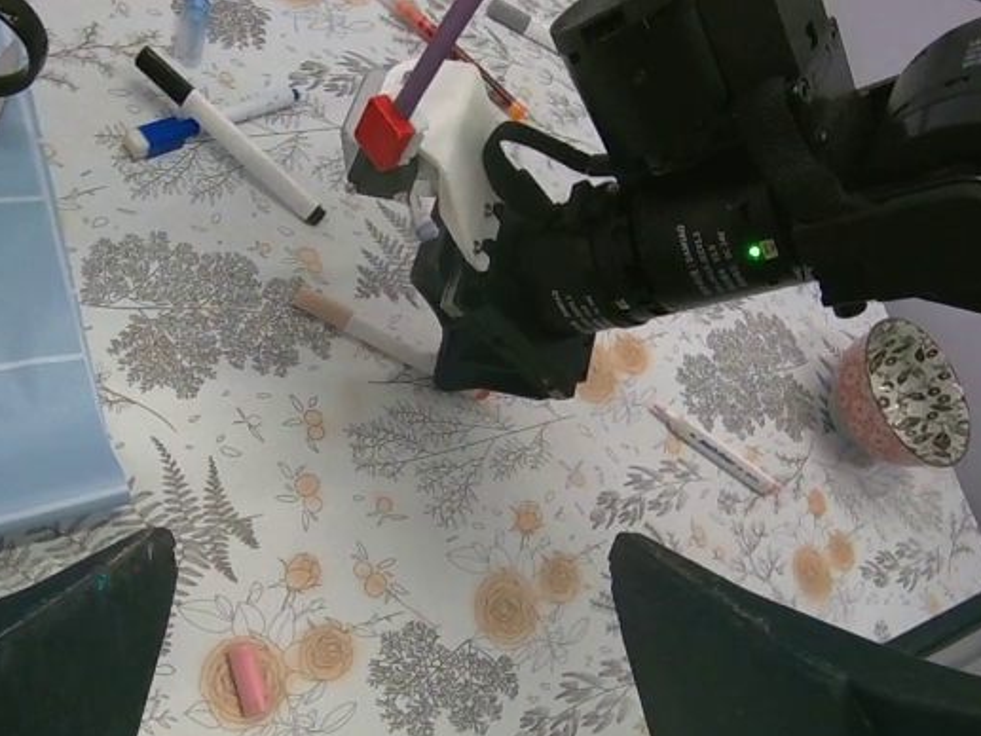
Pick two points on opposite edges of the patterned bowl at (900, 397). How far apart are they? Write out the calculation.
Actual span: about 11.4 cm
Opposite edges: (900, 319), (900, 465)
Span in pixels = 465 - 319 = 146 px
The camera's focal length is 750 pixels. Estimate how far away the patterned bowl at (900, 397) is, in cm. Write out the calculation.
Distance from the camera = focal length * actual span / span in pixels = 750 * 11.4 / 146 = 58.6 cm
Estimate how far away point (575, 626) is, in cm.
42.0
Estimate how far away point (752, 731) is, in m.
0.091
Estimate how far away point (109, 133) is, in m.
0.383
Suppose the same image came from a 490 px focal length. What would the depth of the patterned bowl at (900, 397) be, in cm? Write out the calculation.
Distance from the camera = focal length * actual span / span in pixels = 490 * 11.4 / 146 = 38.3 cm
